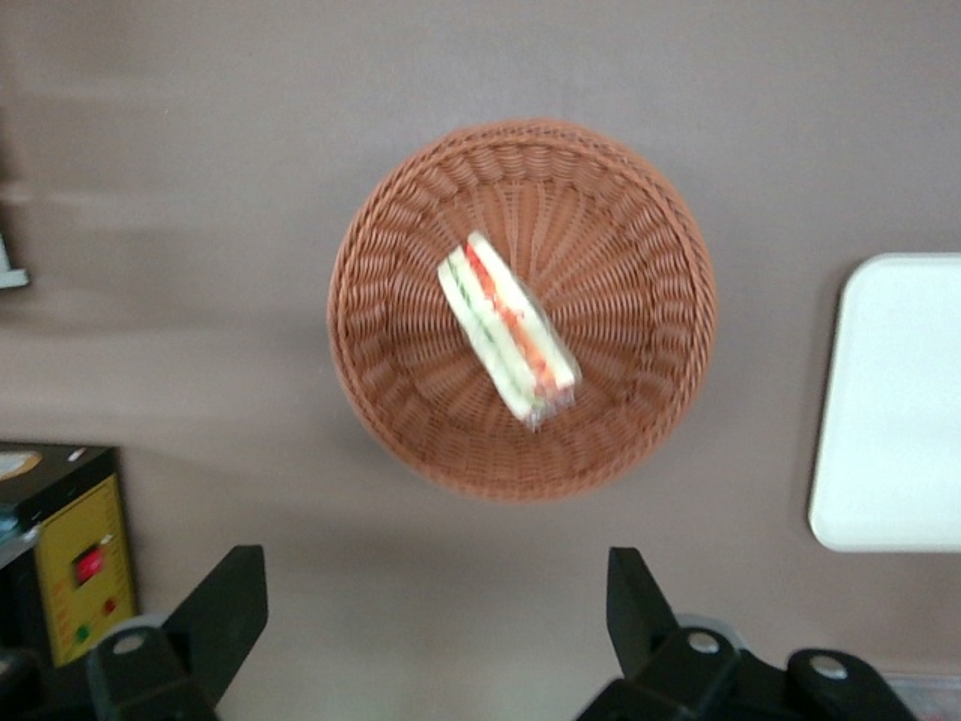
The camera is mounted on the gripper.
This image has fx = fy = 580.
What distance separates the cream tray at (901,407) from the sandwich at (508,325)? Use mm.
368 mm or so.
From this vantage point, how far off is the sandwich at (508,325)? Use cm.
Maybe 40.2 cm.
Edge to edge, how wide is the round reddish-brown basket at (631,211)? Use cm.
29.1 cm
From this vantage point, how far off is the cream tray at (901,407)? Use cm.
Its depth is about 50.5 cm.
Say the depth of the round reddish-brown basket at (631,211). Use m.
It's 0.441 m away.
